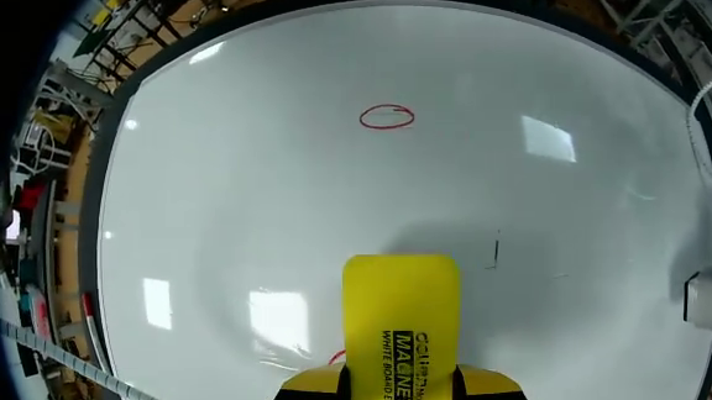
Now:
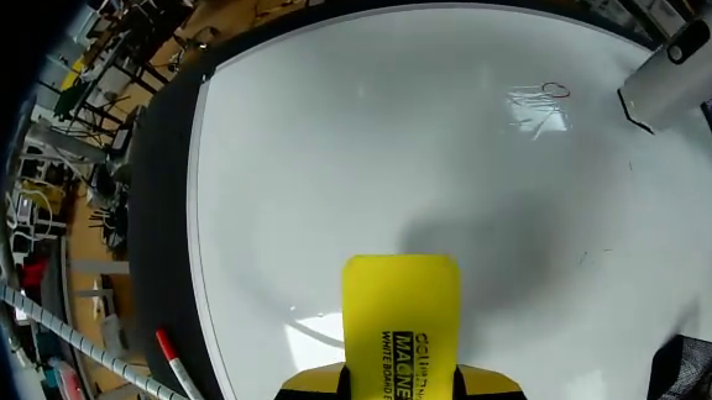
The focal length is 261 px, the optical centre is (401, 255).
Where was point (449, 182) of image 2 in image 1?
[203, 241]
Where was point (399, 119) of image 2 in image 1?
[192, 168]
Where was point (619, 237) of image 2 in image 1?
hidden
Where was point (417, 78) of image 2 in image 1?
[222, 118]
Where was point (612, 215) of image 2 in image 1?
hidden
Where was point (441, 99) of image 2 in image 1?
[228, 144]
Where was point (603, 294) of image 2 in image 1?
out of view
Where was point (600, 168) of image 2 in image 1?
[408, 249]
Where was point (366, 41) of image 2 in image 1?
[216, 70]
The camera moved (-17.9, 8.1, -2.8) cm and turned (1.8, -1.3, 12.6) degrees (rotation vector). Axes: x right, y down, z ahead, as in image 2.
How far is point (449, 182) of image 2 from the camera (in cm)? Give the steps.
Same point in image 1: (203, 241)
Lens distortion: too large to triangulate
Depth by eye ≈ 18.5 cm
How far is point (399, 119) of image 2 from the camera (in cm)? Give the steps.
Same point in image 1: (192, 168)
Lens distortion: too large to triangulate
Depth by eye ≈ 18.9 cm
